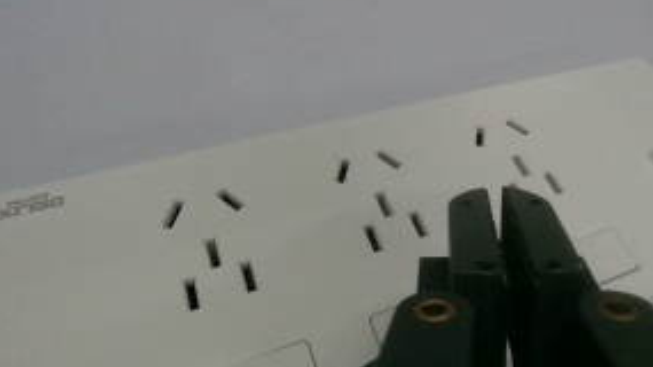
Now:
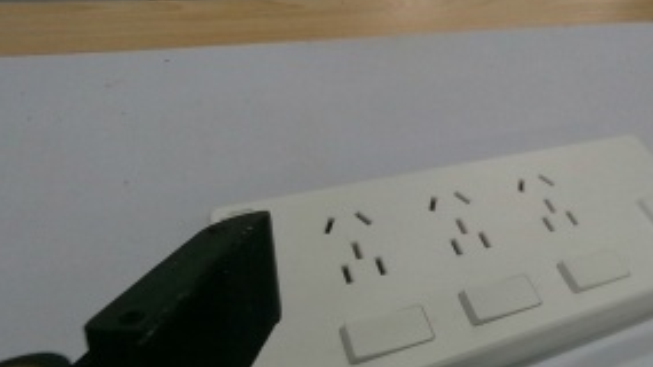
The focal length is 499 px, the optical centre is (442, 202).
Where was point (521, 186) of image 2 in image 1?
[479, 138]
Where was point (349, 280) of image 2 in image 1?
[194, 305]
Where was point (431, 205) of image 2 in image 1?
[341, 173]
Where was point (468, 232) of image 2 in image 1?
[394, 214]
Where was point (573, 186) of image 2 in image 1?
[557, 135]
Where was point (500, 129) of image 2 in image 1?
[462, 57]
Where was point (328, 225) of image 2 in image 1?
[173, 214]
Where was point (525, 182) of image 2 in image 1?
[486, 131]
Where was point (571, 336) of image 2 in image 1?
hidden
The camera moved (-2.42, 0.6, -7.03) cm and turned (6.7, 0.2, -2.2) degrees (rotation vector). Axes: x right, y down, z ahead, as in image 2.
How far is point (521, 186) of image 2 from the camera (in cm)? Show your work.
In image 1: (479, 138)
Lens distortion: small
Without the rotation = (479, 138) rotated by (-6.7, -0.2, 2.2) degrees = (478, 198)
Parallax in x = 478 - 521 = -43 px
Pixels from centre = 478 - 442 = 36 px
Depth = (focal length * move right - pixels from centre * move ahead) / parallax = (499 * (-2.42) - 36 * (-7.03)) / (-43) = (-1207.58 - (-253.08)) / (-43) = -954.5 / (-43) = 22.2 cm
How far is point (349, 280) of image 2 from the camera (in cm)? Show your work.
In image 1: (194, 305)
Lens distortion: small
Without the rotation = (194, 305) rotated by (-6.7, -0.2, 2.2) degrees = (179, 358)
Parallax in x = 179 - 349 = -170 px
Pixels from centre = 179 - 442 = -263 px
Depth = (focal length * move right - pixels from centre * move ahead) / parallax = (499 * (-2.42) - (-263) * (-7.03)) / (-170) = (-1207.58 - 1848.89) / (-170) = -3056.47 / (-170) = 18.0 cm
